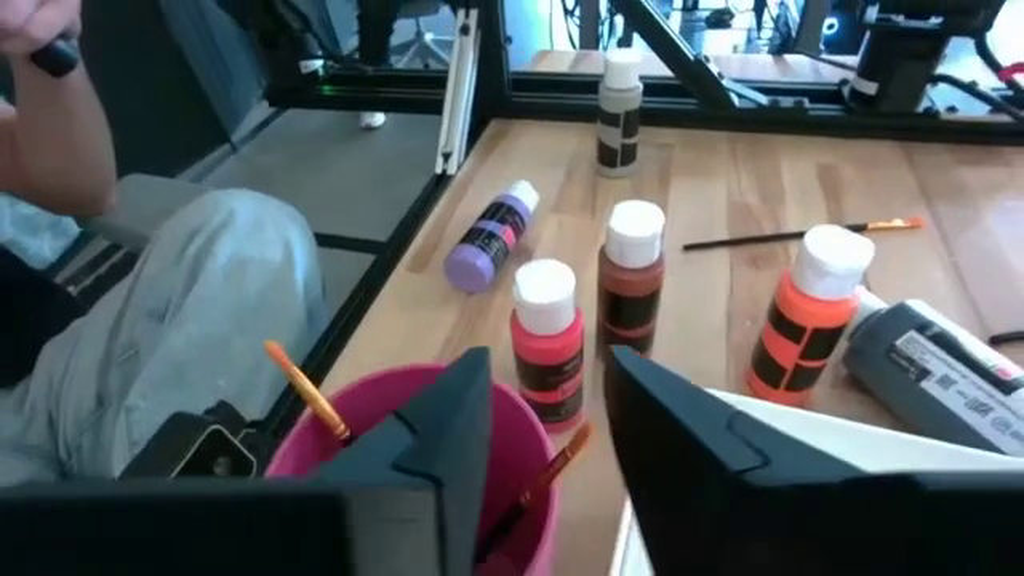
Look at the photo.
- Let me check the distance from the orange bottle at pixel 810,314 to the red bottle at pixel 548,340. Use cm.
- Looks like 11.9cm.
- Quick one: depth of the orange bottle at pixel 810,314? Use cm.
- The orange bottle at pixel 810,314 sits about 23.2cm away.
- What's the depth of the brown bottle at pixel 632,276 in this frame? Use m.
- Roughly 0.254m.
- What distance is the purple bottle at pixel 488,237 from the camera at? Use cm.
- Estimated at 35.4cm.
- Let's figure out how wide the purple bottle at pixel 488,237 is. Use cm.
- Around 3.3cm, I'd say.
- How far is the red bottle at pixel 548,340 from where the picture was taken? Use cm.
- I'd say 22.8cm.
